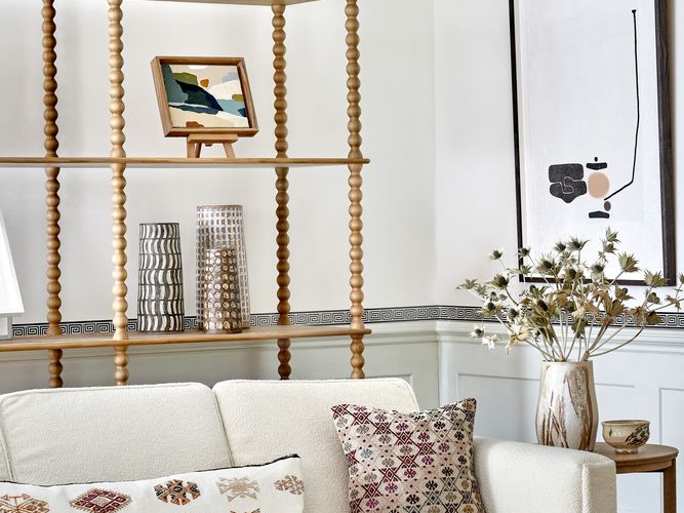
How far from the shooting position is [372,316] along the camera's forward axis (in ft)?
18.2

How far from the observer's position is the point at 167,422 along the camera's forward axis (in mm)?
4126

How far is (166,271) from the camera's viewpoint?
4.86 meters

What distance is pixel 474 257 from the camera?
218 inches

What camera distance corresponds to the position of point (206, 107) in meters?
4.93

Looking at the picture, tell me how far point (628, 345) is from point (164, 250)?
1571 millimetres

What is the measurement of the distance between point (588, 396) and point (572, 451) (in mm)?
415

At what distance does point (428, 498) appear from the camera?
4131mm

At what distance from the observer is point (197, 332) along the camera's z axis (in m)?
4.82

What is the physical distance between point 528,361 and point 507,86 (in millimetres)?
991

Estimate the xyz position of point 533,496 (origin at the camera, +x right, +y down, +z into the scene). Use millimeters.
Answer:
(526, 657, 4125)

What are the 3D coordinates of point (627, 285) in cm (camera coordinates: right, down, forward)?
(95, 10, 502)

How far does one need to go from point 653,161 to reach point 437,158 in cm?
101

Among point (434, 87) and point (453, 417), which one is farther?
point (434, 87)

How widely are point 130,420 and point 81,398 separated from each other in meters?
0.14

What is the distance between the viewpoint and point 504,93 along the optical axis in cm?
544

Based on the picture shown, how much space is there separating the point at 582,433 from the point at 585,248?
864 millimetres

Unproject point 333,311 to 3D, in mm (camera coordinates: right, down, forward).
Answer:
(-29, 199, 5478)

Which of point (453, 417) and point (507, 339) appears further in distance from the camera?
point (507, 339)

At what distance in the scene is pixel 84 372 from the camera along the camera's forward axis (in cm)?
495

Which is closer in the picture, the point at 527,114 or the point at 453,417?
the point at 453,417
